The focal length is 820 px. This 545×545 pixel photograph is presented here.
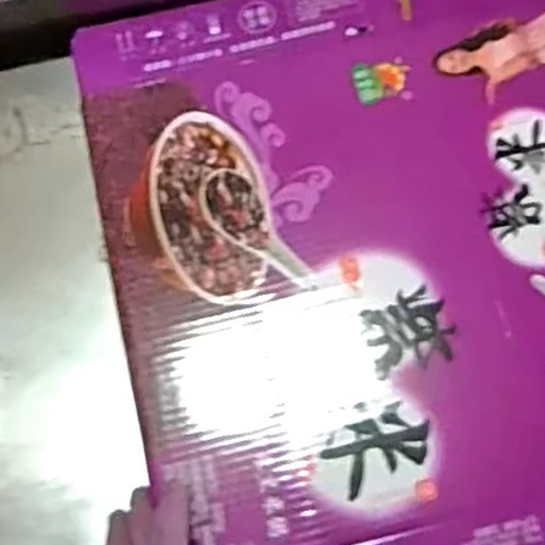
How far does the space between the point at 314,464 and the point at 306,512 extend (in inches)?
1.22

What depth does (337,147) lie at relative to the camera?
617 millimetres

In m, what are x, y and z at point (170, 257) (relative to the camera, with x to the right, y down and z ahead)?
(-0.074, -0.011, 0.602)

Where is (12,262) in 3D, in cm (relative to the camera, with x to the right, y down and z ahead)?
(-19.4, -0.8, 62.9)

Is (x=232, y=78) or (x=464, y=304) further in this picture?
(x=232, y=78)

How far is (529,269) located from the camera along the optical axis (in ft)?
1.897

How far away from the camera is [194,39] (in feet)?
2.148

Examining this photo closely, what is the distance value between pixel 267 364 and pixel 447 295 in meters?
0.138

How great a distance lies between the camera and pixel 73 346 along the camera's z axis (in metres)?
0.602

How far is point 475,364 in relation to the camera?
567 millimetres

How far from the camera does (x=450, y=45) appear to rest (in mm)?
635

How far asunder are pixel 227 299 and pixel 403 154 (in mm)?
171

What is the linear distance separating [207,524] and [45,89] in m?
0.359

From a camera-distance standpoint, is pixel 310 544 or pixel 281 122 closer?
pixel 310 544

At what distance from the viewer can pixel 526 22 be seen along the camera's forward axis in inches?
25.03

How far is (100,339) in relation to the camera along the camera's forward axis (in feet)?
1.990

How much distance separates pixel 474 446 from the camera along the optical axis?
0.550 metres

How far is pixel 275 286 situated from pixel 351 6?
23.8cm

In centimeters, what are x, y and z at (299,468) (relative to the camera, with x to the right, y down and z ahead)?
(1.9, 13.1, 54.9)

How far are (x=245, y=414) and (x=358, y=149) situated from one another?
0.703 feet

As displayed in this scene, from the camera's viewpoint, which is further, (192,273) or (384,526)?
(192,273)
